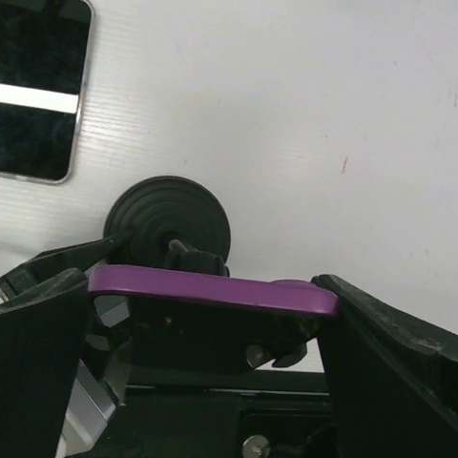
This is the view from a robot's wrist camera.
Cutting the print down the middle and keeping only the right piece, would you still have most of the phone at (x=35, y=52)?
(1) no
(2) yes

(1) no

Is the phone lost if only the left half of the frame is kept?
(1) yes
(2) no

(2) no

